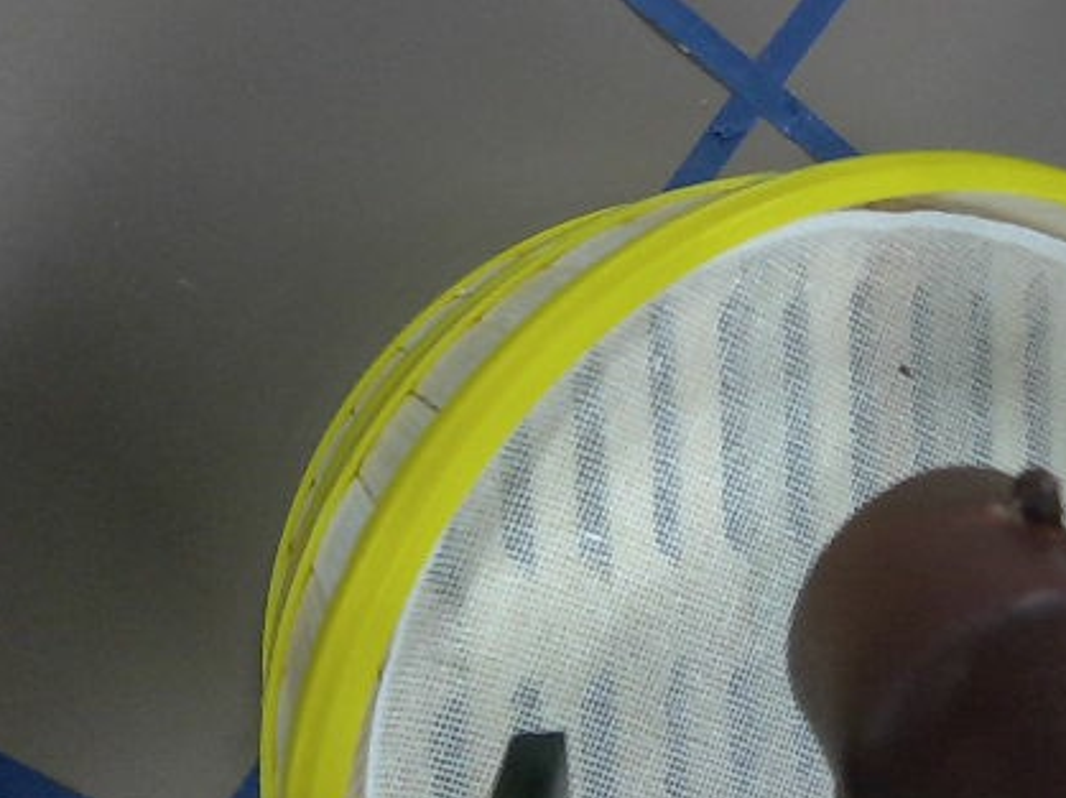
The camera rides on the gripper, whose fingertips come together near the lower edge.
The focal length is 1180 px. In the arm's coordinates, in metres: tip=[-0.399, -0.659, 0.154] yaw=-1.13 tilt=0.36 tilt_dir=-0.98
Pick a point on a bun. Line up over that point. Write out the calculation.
Bun: pixel (980, 671)
Where the gripper would land: (784, 792)
Error right in the picture ~ 0.006 m
Error up in the picture ~ 0.027 m
Picture right, in the arm's axes = (cos(yaw), sin(yaw)) = (cos(-1.13), sin(-1.13)) = (0.427, -0.904)
Picture up, in the arm's axes = (-sin(yaw), cos(yaw)) = (0.904, 0.427)
Move = error right * picture right + error up * picture up = 0.006 * (0.427, -0.904) + 0.027 * (0.904, 0.427) = (0.027, 0.006) m
Target = tip + move = (-0.399, -0.659) + (0.027, 0.006) = (-0.372, -0.653) m
Distance to move = sqrt(0.027**2 + 0.006**2) = 0.028 m
Lined up already (within 0.02 m)? 0.028 >= 0.02, so no
